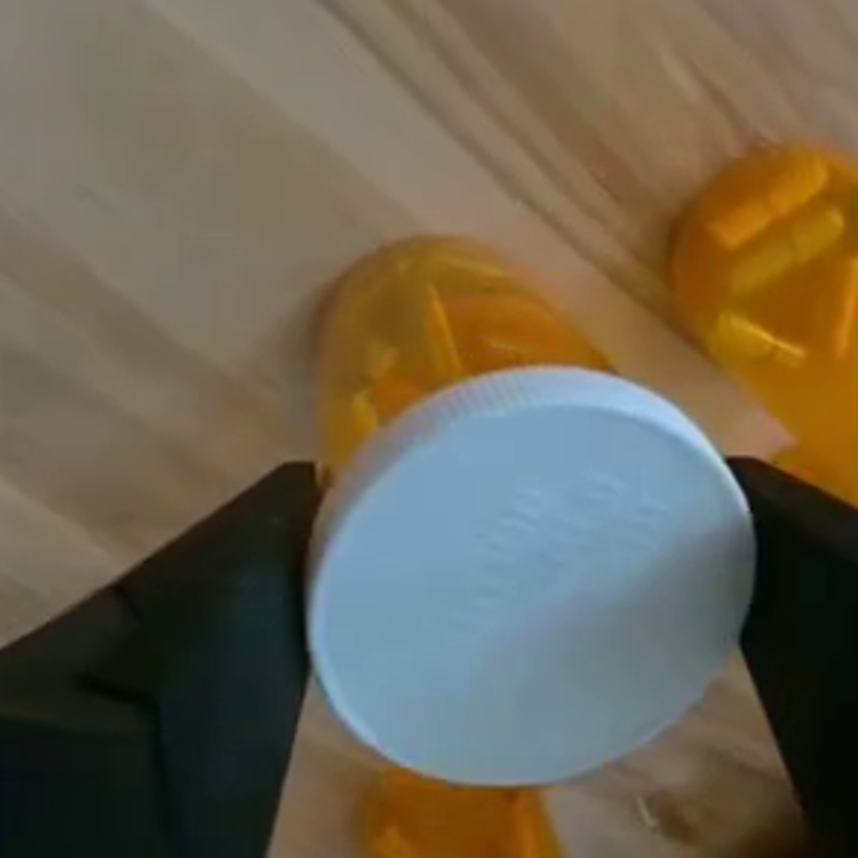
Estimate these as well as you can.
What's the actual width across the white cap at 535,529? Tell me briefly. It's about 0.041 m across.
